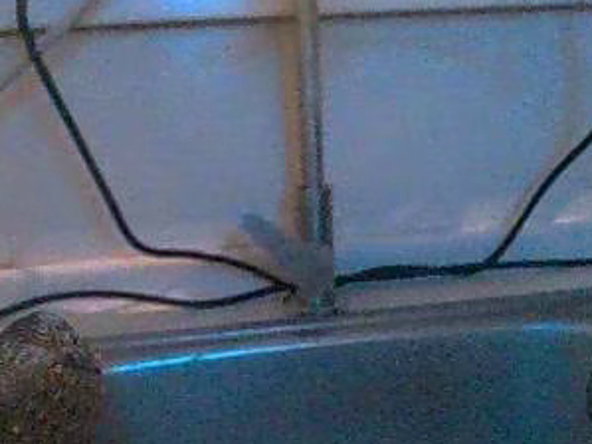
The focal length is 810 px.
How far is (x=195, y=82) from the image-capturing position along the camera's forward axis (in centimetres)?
53.7

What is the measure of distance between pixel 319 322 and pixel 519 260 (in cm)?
17.9

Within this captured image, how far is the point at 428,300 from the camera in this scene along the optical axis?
57.4cm

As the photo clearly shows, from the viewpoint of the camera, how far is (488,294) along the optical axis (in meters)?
0.58

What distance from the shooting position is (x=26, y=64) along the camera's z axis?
51.0 centimetres

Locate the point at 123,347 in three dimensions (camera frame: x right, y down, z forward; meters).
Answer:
(-0.111, 0.081, 0.507)

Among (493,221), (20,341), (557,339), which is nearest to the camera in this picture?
(20,341)

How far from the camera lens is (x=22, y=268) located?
1.827 feet

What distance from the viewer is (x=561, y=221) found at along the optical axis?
62.4 cm

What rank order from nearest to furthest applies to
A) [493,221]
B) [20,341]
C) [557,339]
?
[20,341] < [557,339] < [493,221]

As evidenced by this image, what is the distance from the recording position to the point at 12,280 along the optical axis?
0.55 meters

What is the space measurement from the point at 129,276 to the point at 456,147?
254 mm

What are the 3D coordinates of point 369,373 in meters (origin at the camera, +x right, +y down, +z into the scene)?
(0.048, 0.099, 0.517)

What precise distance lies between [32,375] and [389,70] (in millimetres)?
509

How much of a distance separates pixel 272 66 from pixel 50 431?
47.4 cm

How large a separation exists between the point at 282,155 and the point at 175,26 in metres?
0.11

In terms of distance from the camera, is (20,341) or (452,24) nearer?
(20,341)

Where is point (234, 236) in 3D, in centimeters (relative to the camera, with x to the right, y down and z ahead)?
(-4.3, 1.1, 56.7)

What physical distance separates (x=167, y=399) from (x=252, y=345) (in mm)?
64

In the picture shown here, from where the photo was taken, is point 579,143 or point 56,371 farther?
point 579,143

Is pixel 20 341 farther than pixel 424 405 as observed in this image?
No

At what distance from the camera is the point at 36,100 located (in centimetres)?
52.0

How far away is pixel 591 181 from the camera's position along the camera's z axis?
2.033 ft
